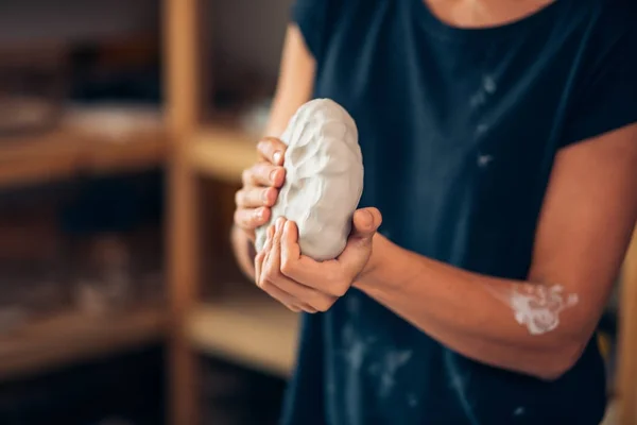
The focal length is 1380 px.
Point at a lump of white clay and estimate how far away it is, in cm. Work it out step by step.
Position in the image: (320, 177)
Edges: (313, 258), (326, 99)
Size in pixels = sqrt((326 - 313)^2 + (258 - 99)^2) = 160 px
True size ≈ 17.0 cm
Depth = focal length * true size / size in pixels = 1380 * 17.0 / 160 = 146.6 cm
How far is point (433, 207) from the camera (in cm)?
165.7
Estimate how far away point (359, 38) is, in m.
1.72
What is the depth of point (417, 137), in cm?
167.0
